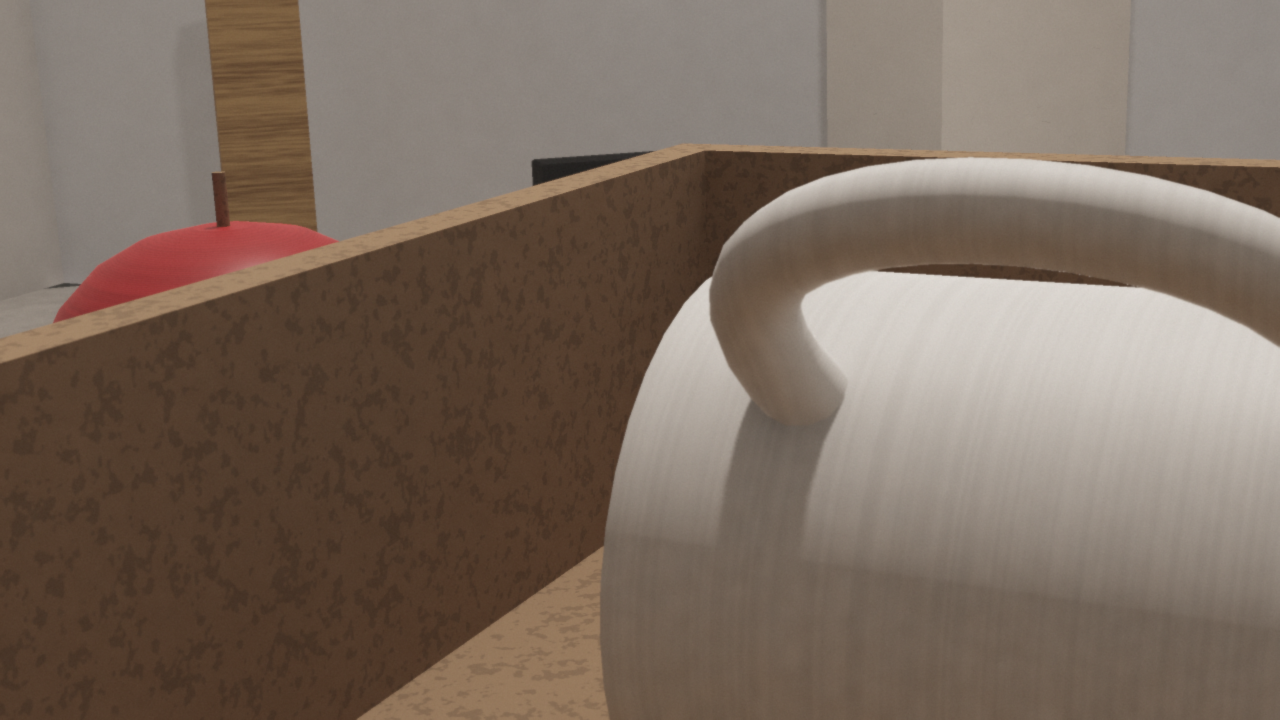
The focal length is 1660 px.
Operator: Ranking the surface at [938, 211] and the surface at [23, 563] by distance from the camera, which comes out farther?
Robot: surface at [23, 563]
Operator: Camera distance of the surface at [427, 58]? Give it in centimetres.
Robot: 389.3
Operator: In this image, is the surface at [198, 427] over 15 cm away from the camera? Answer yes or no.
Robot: Yes
